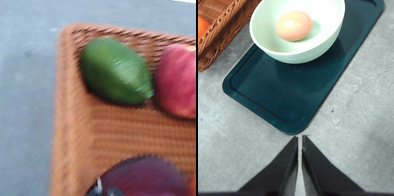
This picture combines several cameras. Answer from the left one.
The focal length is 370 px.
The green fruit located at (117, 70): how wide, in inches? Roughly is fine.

2 in

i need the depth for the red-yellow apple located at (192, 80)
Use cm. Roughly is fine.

34 cm

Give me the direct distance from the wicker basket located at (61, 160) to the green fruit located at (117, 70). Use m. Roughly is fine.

0.15 m

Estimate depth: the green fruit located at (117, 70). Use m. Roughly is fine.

0.35 m

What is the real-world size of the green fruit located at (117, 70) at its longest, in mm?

85 mm

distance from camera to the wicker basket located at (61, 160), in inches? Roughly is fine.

9 in

